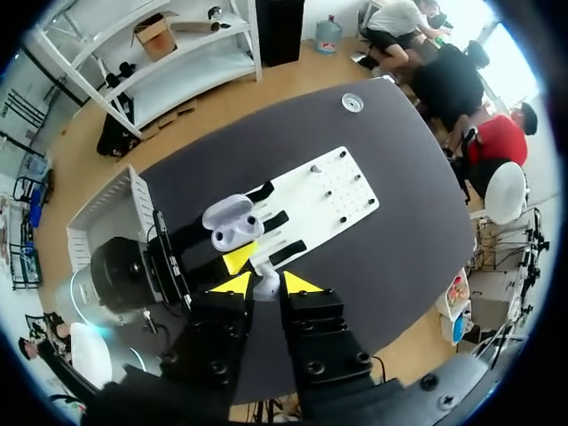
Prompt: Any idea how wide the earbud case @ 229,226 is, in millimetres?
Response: 42 millimetres.

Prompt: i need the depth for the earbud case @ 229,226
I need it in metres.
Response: 0.17 metres.

